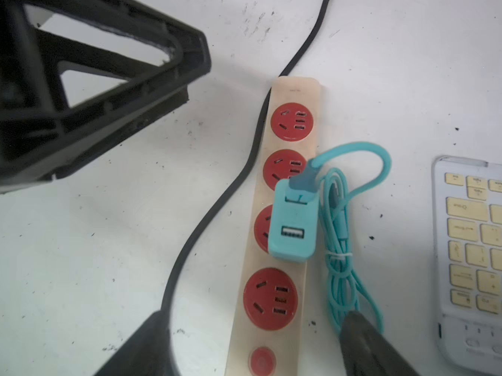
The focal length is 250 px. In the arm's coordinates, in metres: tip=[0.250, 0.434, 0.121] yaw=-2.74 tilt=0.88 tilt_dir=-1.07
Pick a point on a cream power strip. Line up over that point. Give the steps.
Cream power strip: at (261, 364)
Going straight down, the gripper lands at: (264, 313)
Error right in the picture ≈ -0.003 m
Error up in the picture ≈ -0.027 m
Picture right, in the arm's axes = (cos(yaw), sin(yaw)) = (cos(-2.74), sin(-2.74)) = (-0.920, -0.391)
Picture up, in the arm's axes = (-sin(yaw), cos(yaw)) = (0.391, -0.920)
Move = error right × picture right + error up × picture up = -0.003 × (-0.920, -0.391) + (-0.027) × (0.391, -0.920) = (-0.008, 0.026) m
Target = tip + move = (0.250, 0.434) + (-0.008, 0.026) = (0.242, 0.460) m
Length of the move = √((-0.008)² + 0.026²) = 0.027 m
Lined up before the move (within 0.02 m)? 0.027 ≥ 0.02, so no
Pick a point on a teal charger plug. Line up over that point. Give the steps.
Teal charger plug: at (294, 216)
Going straight down, the gripper lands at: (264, 313)
Error right in the picture ≈ 0.020 m
Error up in the picture ≈ 0.048 m
Picture right, in the arm's axes = (cos(yaw), sin(yaw)) = (cos(-2.74), sin(-2.74)) = (-0.920, -0.391)
Picture up, in the arm's axes = (-sin(yaw), cos(yaw)) = (0.391, -0.920)
Move = error right × picture right + error up × picture up = 0.020 × (-0.920, -0.391) + 0.048 × (0.391, -0.920) = (0.000, -0.052) m
Target = tip + move = (0.250, 0.434) + (0.000, -0.052) = (0.250, 0.382) m
Length of the move = √(0.000² + (-0.052)²) = 0.052 m
Lined up before the move (within 0.02 m)? 0.052 ≥ 0.02, so no
